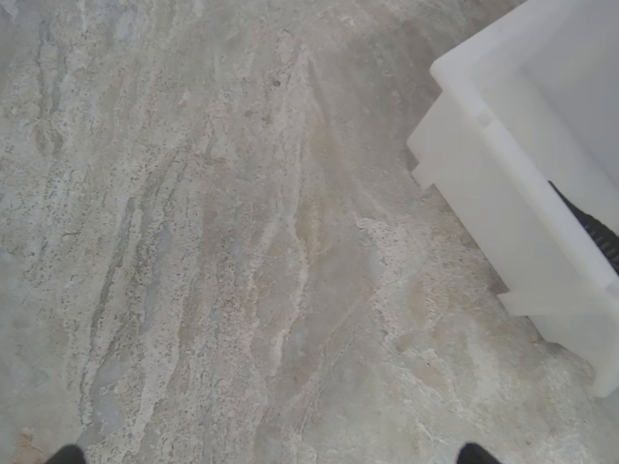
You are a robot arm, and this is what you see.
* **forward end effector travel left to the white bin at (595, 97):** 17.7 cm.
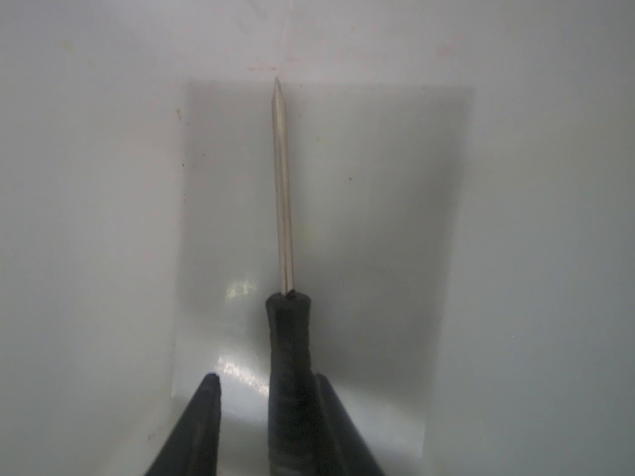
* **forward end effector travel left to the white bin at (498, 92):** 3.8 cm.
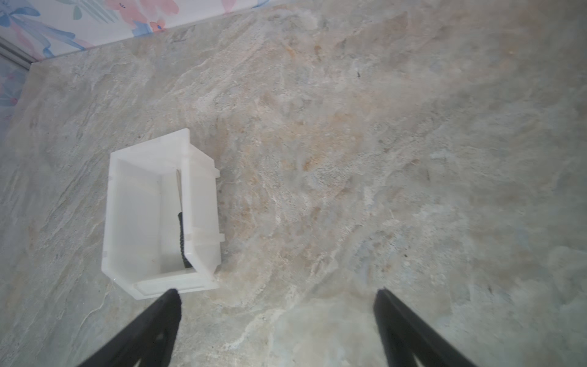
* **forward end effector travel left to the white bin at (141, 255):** 14.5 cm.
